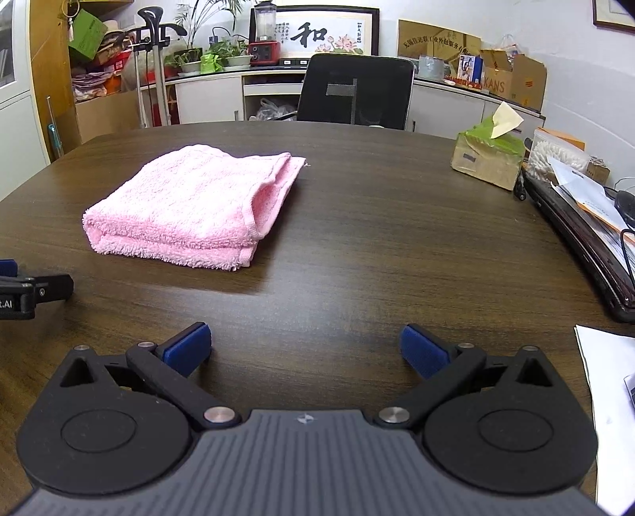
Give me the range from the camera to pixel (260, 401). 12.5 centimetres
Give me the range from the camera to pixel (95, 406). 4.8 centimetres
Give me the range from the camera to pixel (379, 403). 12.4 centimetres
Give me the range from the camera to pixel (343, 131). 46.8 centimetres
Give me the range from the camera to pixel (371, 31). 145.8 centimetres
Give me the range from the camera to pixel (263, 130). 46.5 centimetres
